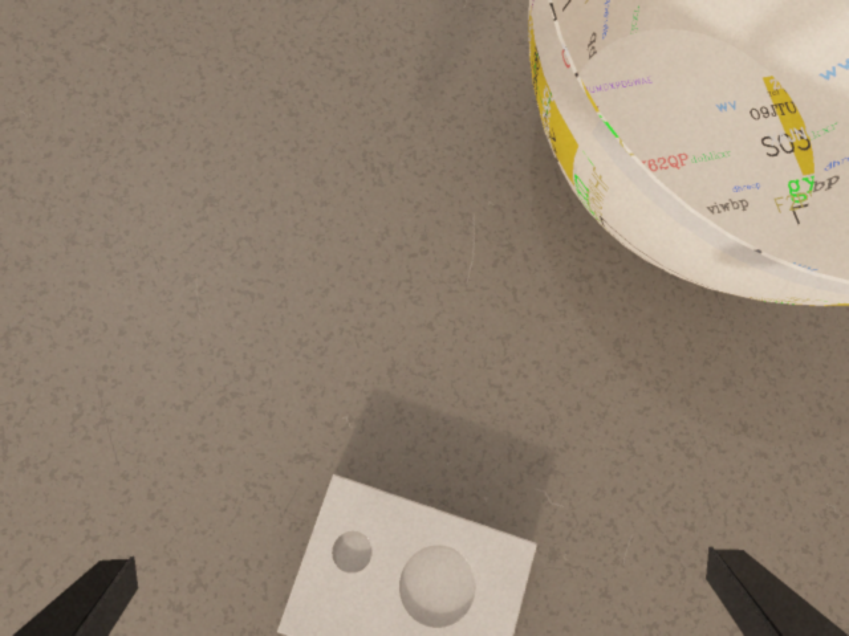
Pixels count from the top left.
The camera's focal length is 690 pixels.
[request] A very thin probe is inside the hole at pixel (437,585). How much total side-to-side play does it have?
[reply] about 1 inch
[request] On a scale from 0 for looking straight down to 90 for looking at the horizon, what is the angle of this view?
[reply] about 17 deg
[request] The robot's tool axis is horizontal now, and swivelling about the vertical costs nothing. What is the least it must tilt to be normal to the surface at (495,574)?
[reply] about 90 deg
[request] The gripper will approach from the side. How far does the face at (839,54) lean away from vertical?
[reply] about 32 deg
